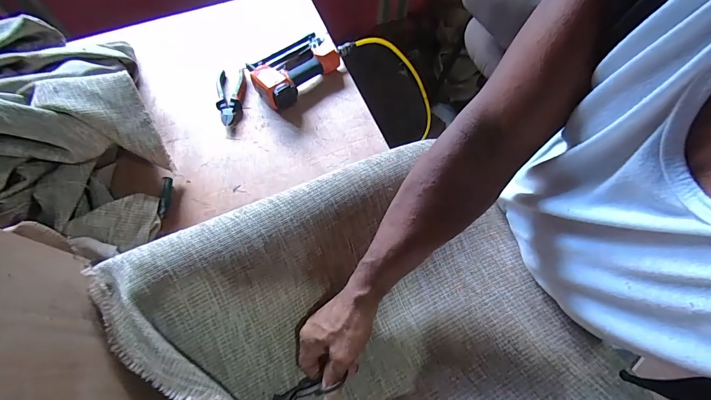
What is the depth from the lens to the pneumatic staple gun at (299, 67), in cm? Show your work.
Edge pixels: (256, 90), (339, 51)
Real size parallel to the image plane ~ 21.1 cm
Size in the image = sqrt((339 - 256)**2 + (90 - 51)**2) = 92 px
Focal length ~ 340 px
Distance = focal length * real size / size in the image = 340 * 21.1 / 92 = 78.0 cm
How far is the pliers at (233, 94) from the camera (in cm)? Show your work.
Edge pixels: (226, 71), (224, 125)
Real size parallel to the image plane ~ 12.3 cm
Size in the image = sqrt((226 - 224)**2 + (125 - 71)**2) = 54 px
Distance = focal length * real size / size in the image = 340 * 12.3 / 54 = 77.4 cm
